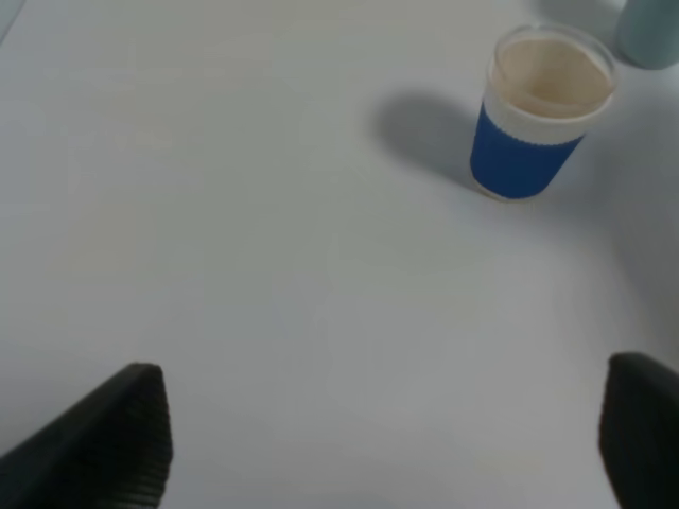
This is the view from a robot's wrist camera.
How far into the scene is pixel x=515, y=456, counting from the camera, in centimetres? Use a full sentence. The z-distance from the camera to pixel x=515, y=456 is 32.7 centimetres.
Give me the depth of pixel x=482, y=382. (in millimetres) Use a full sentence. The depth of pixel x=482, y=382 is 351 millimetres.
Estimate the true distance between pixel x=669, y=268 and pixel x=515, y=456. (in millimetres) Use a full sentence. Taking depth into account, pixel x=669, y=268 and pixel x=515, y=456 are 168 millimetres apart.
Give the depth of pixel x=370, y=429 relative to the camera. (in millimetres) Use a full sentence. Along the camera's viewing axis, pixel x=370, y=429 is 330 millimetres out.
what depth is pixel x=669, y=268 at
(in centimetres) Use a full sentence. The distance between the lens and pixel x=669, y=268 is 40.4 centimetres.
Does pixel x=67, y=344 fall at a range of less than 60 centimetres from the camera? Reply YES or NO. YES.
